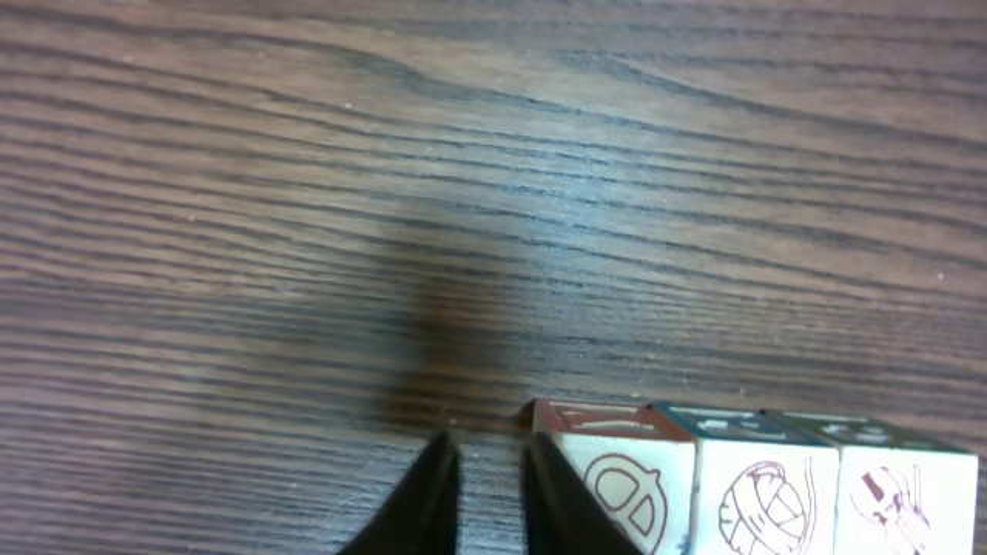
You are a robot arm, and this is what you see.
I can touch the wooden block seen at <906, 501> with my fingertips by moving 84 mm to the right, 12 mm down and 1 mm forward.
